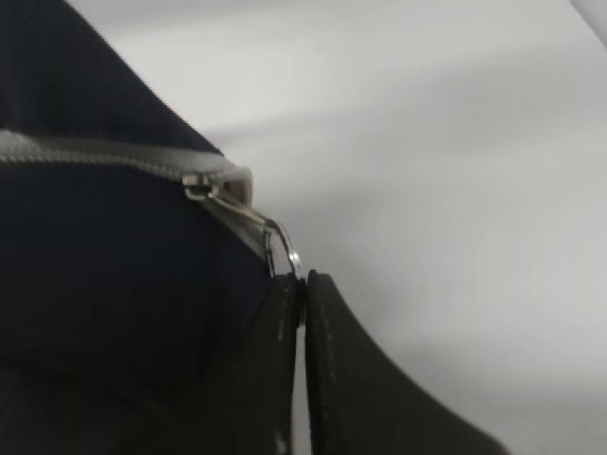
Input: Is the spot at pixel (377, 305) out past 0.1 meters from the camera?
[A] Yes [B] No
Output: A
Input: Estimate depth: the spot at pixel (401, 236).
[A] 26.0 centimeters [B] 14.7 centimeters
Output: A
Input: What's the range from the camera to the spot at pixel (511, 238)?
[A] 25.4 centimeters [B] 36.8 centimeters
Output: A
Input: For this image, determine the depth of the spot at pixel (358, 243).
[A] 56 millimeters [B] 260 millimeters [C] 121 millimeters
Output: B
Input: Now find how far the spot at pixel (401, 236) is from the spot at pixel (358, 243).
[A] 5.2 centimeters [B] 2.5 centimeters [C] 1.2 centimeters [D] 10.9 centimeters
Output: B
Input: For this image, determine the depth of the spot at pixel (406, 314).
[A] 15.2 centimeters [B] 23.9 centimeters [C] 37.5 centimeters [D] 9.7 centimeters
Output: B
